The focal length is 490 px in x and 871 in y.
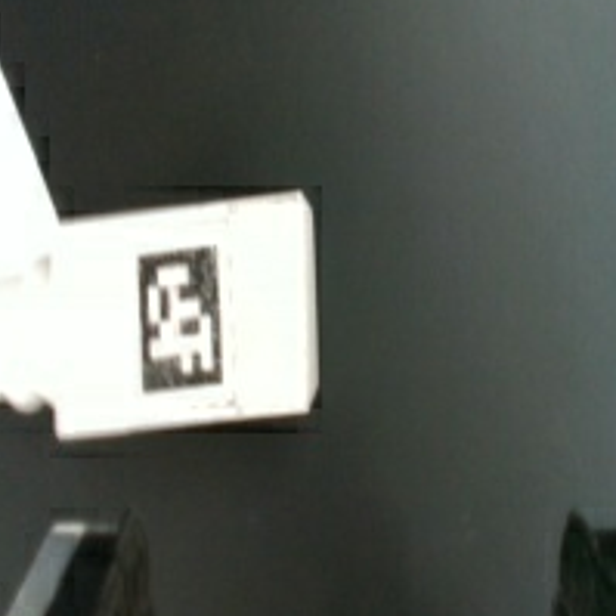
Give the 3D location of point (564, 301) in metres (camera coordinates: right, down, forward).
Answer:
(0.075, -0.001, 0.140)

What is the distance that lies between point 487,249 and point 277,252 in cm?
6.5

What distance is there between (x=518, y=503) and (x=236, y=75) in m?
0.110

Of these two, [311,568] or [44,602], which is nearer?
[44,602]

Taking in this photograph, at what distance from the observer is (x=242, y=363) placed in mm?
119

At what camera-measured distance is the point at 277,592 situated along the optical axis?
0.488 ft

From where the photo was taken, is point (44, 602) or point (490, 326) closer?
point (44, 602)

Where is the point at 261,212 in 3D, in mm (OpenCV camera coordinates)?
(-11, -13, 118)

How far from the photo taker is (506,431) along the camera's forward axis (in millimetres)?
142

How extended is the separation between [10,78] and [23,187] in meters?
0.019

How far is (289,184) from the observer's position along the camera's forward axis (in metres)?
0.147

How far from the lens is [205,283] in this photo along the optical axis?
0.391ft

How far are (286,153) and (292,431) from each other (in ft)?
0.155

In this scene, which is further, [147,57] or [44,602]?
[147,57]

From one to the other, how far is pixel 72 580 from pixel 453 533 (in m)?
0.106

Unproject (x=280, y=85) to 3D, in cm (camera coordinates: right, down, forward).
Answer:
(-0.8, -3.8, 14.7)

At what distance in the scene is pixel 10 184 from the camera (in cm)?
15.5

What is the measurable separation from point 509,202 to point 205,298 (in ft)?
0.288

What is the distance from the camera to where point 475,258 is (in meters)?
0.142

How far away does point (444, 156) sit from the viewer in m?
0.143

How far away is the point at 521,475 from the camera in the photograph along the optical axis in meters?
0.141
